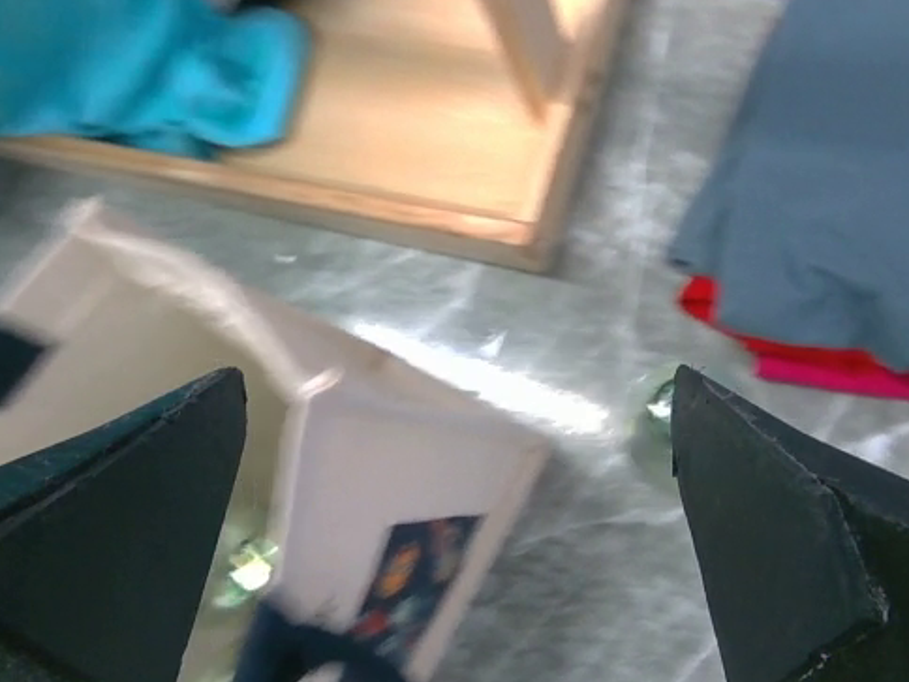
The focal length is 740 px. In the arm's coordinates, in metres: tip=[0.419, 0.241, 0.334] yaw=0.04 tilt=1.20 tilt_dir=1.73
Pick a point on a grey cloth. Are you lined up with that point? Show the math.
Grey cloth: pixel (881, 209)
Going straight down, the gripper lands at: (633, 481)
Gap right in the image ≈ 0.142 m
Gap up in the image ≈ 0.131 m
Image right, in the arm's axes = (cos(yaw), sin(yaw)) = (cos(0.04), sin(0.04)) = (0.999, 0.040)
Image up, in the arm's axes = (-sin(yaw), cos(yaw)) = (-0.040, 0.999)
Move = gap right × image right + gap up × image up = 0.142 × (0.999, 0.040) + 0.131 × (-0.040, 0.999) = (0.137, 0.137) m
Target = tip + move = (0.419, 0.241) + (0.137, 0.137) = (0.556, 0.378) m
Distance to move = √(0.137² + 0.137²) = 0.194 m
Lined up (within 0.02 m)? 0.194 ≥ 0.02, so no
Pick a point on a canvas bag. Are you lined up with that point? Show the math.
Canvas bag: pixel (387, 485)
Going straight down, the gripper lands at: (633, 481)
Gap right in the image ≈ -0.077 m
Gap up in the image ≈ -0.012 m
Image right, in the arm's axes = (cos(yaw), sin(yaw)) = (cos(0.04), sin(0.04)) = (0.999, 0.040)
Image up, in the arm's axes = (-sin(yaw), cos(yaw)) = (-0.040, 0.999)
Move = gap right × image right + gap up × image up = -0.077 × (0.999, 0.040) + (-0.012) × (-0.040, 0.999) = (-0.076, -0.015) m
Target = tip + move = (0.419, 0.241) + (-0.076, -0.015) = (0.343, 0.226) m
Distance to move = √((-0.076)² + (-0.015)²) = 0.077 m
Lined up (within 0.02 m)? 0.077 ≥ 0.02, so no
